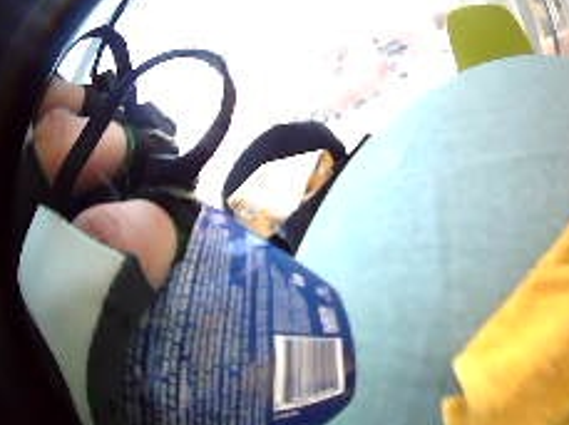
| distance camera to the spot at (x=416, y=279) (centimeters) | 12.8 |
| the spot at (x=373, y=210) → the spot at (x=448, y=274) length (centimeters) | 11.7 |
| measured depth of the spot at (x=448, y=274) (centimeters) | 10.6 |
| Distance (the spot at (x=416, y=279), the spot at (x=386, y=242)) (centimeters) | 5.2 |
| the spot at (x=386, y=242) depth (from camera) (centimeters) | 17.3 |
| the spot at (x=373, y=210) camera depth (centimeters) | 21.2 |
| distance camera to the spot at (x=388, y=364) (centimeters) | 11.0 |
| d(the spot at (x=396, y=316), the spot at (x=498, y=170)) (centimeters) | 15.1 |
